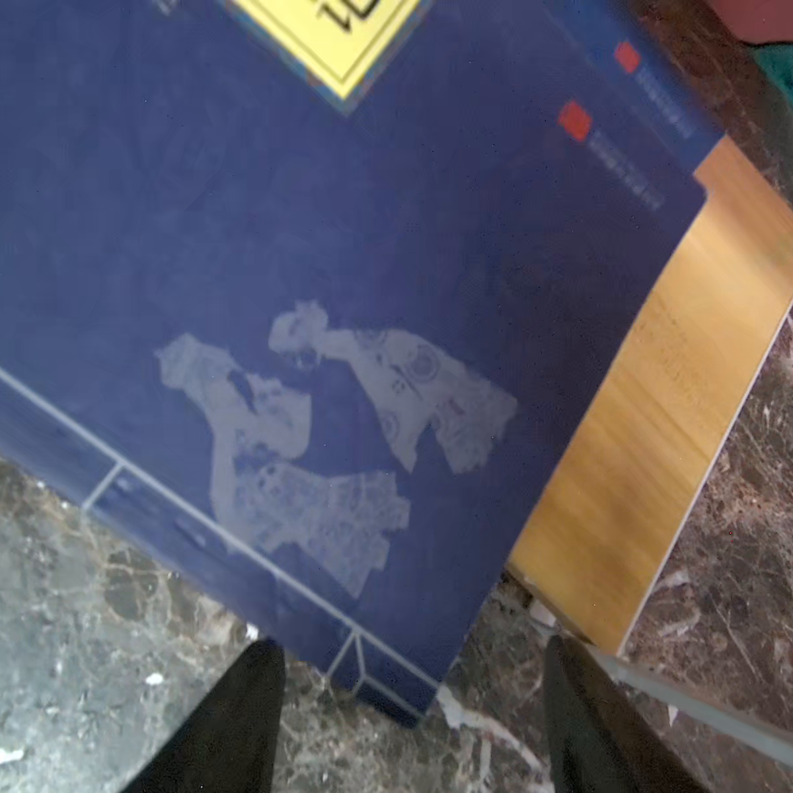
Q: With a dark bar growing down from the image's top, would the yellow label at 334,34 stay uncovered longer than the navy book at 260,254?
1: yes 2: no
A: 2
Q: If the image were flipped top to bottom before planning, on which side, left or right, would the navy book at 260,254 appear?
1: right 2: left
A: 2
